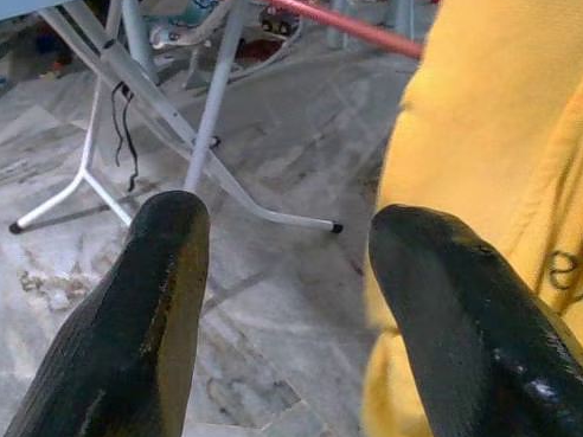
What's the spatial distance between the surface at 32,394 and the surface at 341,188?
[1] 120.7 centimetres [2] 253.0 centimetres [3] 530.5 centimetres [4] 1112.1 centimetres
1
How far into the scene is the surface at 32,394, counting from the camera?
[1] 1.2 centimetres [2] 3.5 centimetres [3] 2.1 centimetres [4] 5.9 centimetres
4
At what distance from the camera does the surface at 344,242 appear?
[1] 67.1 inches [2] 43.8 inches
2
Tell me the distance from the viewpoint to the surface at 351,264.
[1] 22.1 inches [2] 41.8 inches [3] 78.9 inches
2
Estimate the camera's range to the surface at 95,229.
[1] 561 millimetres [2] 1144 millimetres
2
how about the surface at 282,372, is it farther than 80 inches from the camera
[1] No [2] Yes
1
